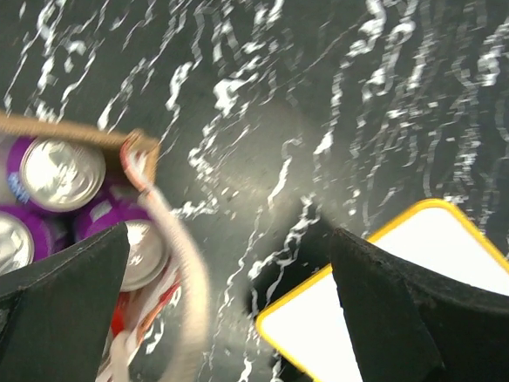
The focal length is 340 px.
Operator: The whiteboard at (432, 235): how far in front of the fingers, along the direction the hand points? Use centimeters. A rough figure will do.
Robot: 6
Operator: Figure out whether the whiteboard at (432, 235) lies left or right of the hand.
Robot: right
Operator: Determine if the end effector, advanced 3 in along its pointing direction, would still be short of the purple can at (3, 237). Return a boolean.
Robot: False
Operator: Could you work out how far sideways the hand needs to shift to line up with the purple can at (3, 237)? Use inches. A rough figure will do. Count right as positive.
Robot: -6
